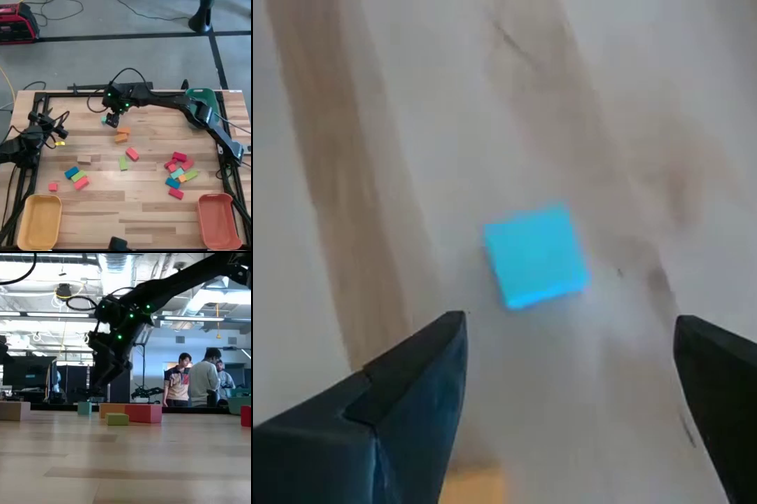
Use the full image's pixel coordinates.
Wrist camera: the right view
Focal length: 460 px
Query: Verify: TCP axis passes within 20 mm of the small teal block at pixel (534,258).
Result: yes
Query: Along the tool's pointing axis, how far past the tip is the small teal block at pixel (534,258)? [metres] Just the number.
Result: 0.057
